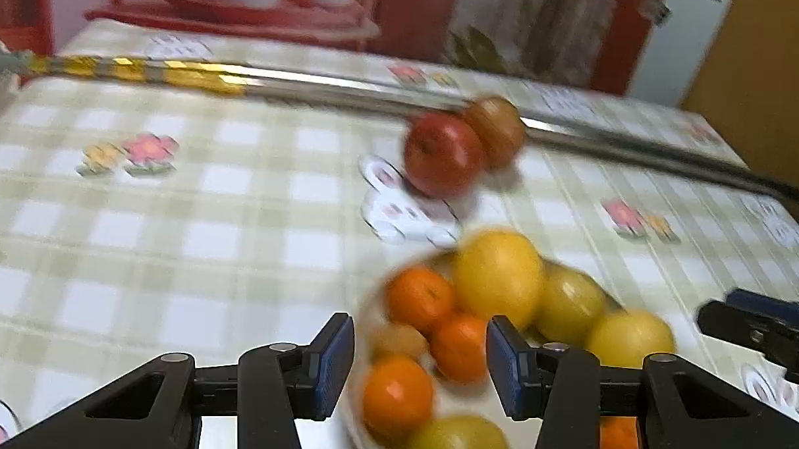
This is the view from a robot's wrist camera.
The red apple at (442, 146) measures 5.9 centimetres across.
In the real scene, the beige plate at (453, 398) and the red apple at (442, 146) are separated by 17.5 centimetres, point to point.
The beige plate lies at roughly 24.8 centimetres from the camera.
